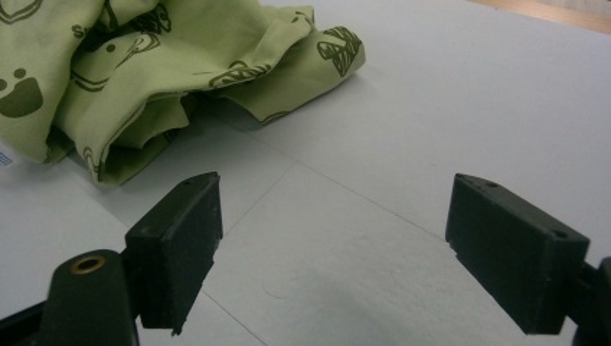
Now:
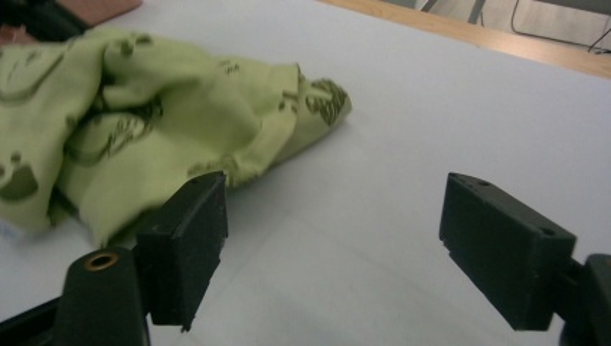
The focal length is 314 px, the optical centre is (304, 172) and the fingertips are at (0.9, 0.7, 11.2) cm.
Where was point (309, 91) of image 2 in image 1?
[321, 38]
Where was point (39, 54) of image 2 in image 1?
out of view
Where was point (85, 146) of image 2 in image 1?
[92, 74]
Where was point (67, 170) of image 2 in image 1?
[70, 97]
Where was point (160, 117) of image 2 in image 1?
[168, 32]
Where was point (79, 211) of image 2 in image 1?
[77, 140]
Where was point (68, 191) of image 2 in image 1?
[67, 120]
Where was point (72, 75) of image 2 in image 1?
out of view
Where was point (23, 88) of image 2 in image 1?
[28, 3]
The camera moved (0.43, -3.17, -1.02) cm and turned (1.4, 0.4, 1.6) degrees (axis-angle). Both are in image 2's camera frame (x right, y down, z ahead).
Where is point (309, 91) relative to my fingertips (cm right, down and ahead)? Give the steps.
Match in image 1: (321, 38)
Lens distortion: small
Without the rotation = (321, 38) rotated by (-1.4, -0.4, -1.6) degrees = (315, 47)
Shift in y = 47 - 91 = -44 px
Pixels from centre = 47 - 172 = -125 px
Depth = (focal length * move down - pixels from centre * move ahead) / shift = (314 * (-3.17) - (-125) * (-1.02)) / (-44) = (-995.38 - 127.5) / (-44) = -1122.88 / (-44) = 25.5 cm
Right of the camera = (x - centre x) * depth / focal length = (309 - 304) * 25.5 / 314 = 0.4 cm
Down from the camera = (y - centre y) * depth / focal length = (91 - 172) * 25.5 / 314 = -6.6 cm
From the fingertips = (right, down, depth) - fingertips = (0.4, -6.6, 25.5) - (0.9, 0.7, 11.2) = (-0.5, -7.3, 14.3) cm
Is that point where the fingertips would close? no
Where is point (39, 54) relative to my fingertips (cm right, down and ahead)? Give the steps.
Match in image 1: out of view, so can't triangulate
Depth by eye: about 20.1 cm
Right of the camera: about -17.1 cm
Down from the camera: about -7.7 cm
From the fingertips = (right, down, depth) - fingertips = (-17.1, -7.7, 20.1) - (0.9, 0.7, 11.2) = (-18.0, -8.4, 8.9) cm
Is that point where the fingertips would close? no
